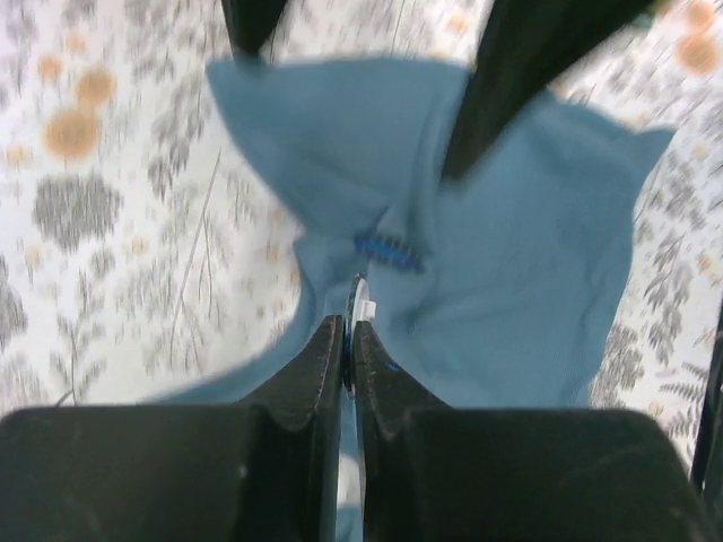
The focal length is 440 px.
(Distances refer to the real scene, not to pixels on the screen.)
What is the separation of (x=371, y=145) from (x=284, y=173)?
0.073 m

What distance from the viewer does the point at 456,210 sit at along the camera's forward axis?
0.340 metres

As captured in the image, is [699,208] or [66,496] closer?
[66,496]

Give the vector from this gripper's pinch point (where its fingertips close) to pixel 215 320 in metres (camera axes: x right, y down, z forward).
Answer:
(-0.096, 0.014, 0.164)

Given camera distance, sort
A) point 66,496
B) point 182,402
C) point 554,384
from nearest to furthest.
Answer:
1. point 66,496
2. point 182,402
3. point 554,384

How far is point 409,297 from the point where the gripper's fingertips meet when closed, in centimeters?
11.2

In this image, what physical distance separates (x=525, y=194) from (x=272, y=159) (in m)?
0.197

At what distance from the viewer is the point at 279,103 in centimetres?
33.9

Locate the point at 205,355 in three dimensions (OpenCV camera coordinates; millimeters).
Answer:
(-103, 56, 308)

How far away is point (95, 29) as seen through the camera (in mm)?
344

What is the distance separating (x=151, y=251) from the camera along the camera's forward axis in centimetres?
31.8

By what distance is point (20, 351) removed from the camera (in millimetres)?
298

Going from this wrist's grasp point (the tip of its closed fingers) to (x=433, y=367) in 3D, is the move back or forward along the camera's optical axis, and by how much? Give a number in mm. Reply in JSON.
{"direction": "forward", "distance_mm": 156}

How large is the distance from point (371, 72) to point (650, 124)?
24.4 cm

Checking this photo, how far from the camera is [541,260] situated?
339 millimetres

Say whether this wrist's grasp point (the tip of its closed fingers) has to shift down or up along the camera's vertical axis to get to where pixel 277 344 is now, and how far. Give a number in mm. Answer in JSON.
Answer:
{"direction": "down", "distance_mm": 31}

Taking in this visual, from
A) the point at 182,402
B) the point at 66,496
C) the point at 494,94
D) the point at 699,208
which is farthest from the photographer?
the point at 699,208

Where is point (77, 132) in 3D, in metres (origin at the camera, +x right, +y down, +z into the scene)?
(-0.206, -0.107, 0.328)

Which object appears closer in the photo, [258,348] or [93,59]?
[258,348]

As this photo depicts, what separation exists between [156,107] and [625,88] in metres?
0.391

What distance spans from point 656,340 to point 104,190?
1.425 feet

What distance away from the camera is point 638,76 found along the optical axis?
0.384m

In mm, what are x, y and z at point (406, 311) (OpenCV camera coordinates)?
(31, 21, 256)

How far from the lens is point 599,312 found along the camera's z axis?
330 mm

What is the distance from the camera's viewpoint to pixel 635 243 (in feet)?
1.163

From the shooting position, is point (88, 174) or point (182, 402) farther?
point (88, 174)

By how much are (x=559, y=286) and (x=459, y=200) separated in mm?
100
